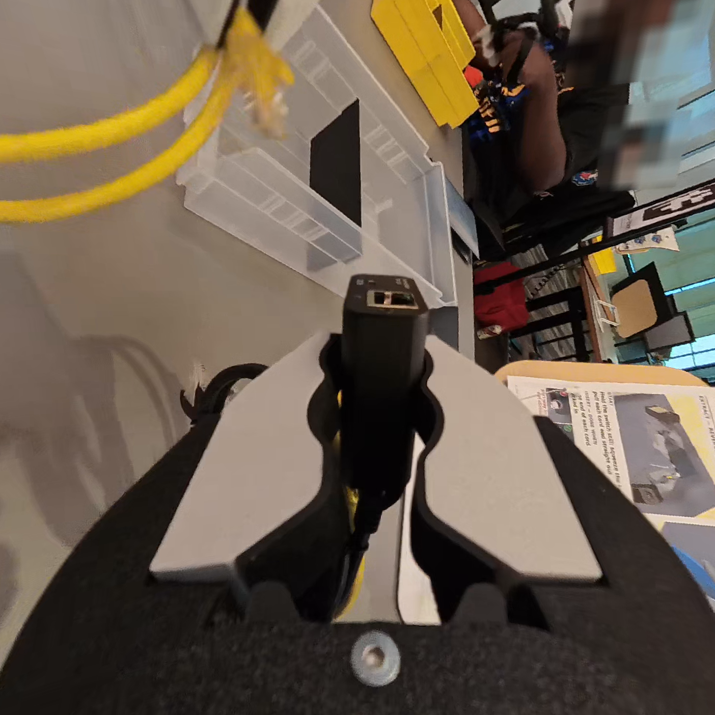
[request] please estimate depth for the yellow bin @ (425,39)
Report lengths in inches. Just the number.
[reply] 33.0
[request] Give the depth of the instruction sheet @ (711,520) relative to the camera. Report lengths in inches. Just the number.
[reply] 13.7
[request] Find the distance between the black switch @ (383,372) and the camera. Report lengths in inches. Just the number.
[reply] 4.0
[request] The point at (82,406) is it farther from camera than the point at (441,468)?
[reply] yes
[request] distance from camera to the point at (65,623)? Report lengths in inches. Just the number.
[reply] 2.2
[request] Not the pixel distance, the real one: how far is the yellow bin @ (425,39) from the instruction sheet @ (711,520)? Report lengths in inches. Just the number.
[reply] 37.0
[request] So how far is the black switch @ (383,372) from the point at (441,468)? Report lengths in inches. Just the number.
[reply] 1.2
